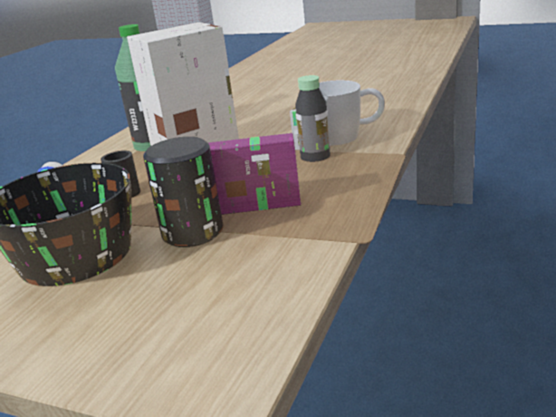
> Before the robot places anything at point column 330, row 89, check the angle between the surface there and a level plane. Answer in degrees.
89 degrees
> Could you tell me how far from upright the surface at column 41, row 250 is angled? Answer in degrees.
11 degrees
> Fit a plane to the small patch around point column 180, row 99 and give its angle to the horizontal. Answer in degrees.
90 degrees
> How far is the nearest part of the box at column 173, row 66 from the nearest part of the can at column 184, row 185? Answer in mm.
185 millimetres
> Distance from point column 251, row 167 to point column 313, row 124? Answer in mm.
163 millimetres
